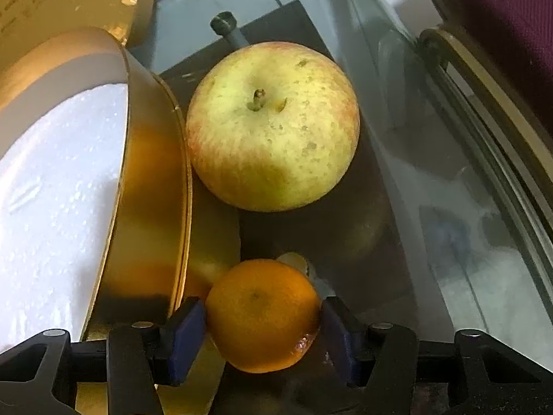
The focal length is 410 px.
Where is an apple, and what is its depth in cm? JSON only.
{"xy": [273, 118], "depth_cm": 15.1}
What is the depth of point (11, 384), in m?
0.06
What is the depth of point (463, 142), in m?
0.22
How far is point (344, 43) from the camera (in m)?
0.29
